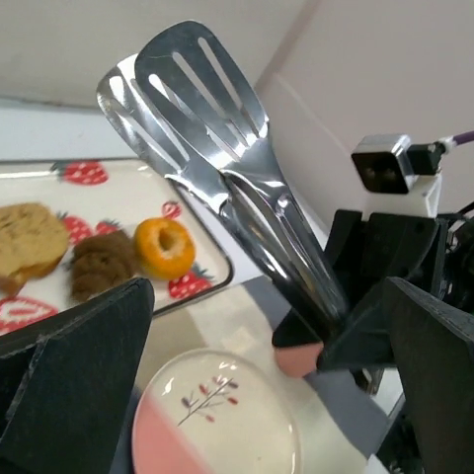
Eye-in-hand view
Q1. width of the orange donut? Tell me briefly.
A1. roughly 7.8 centimeters

Q2. In this image, which is closer: the tan-yellow loaf slice or the orange donut? Tell me briefly.
A2. The tan-yellow loaf slice is closest.

